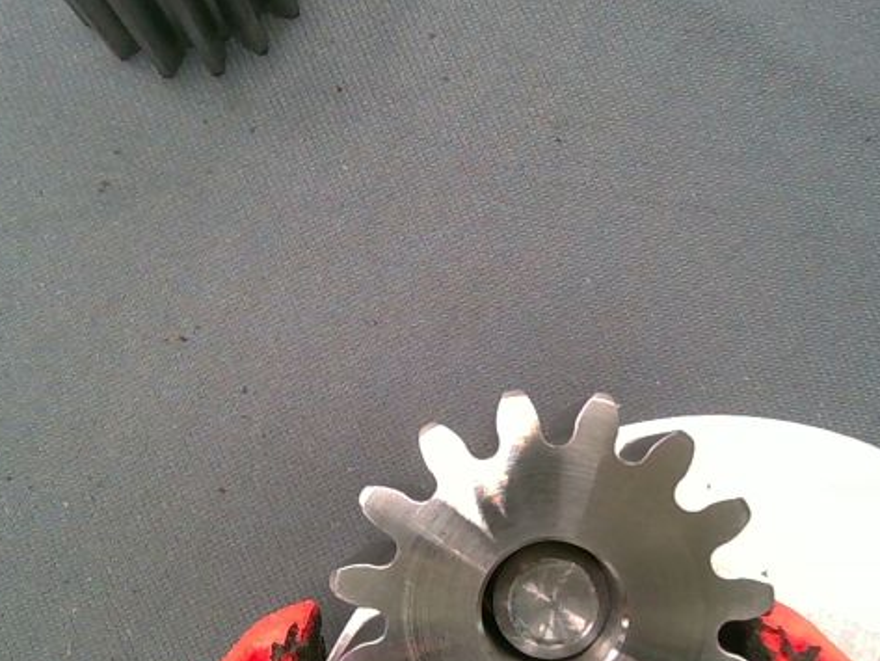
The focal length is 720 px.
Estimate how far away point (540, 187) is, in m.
0.121
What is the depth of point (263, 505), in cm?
11.9
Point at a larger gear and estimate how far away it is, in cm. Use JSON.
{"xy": [553, 602], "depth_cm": 8.1}
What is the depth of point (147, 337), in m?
0.119
